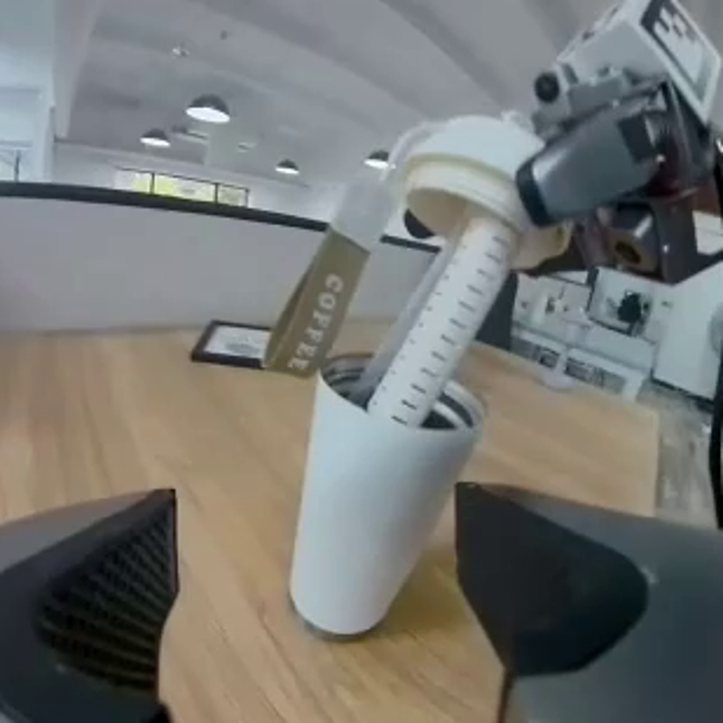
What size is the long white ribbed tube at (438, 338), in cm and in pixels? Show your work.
Physical size ≈ 9.0 cm
Opposite edges: (394, 420), (502, 220)
Size in pixels = sqrt((502 - 394)^2 + (420 - 220)^2) = 227 px
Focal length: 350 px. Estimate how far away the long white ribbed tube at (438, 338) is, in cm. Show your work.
Distance = focal length * physical size / size in pixels = 350 * 9.0 / 227 = 13.9 cm
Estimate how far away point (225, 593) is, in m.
0.205
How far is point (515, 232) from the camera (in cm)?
12.6
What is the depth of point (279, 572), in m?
0.229
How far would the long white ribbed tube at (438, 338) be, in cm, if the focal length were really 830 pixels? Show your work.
Distance = focal length * physical size / size in pixels = 830 * 9.0 / 227 = 32.9 cm
